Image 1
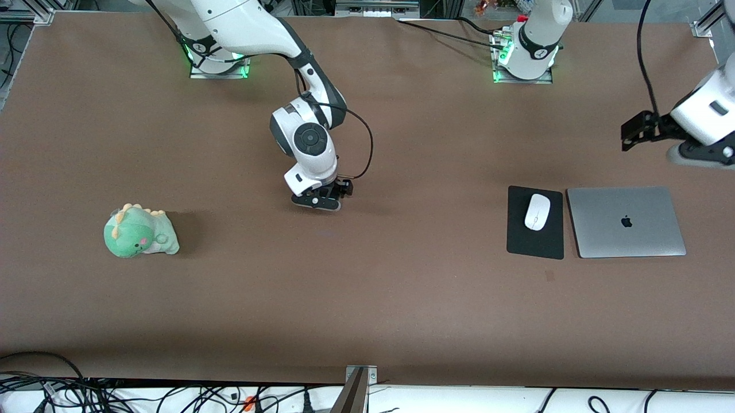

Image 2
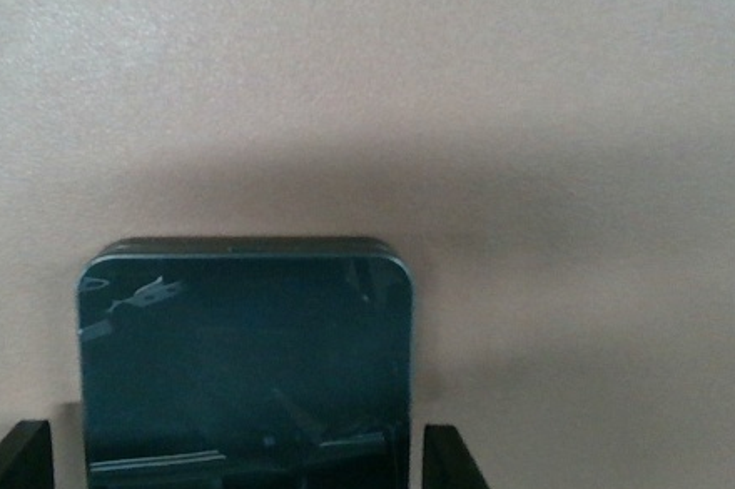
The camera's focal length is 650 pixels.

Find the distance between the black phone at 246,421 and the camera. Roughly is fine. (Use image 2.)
14cm
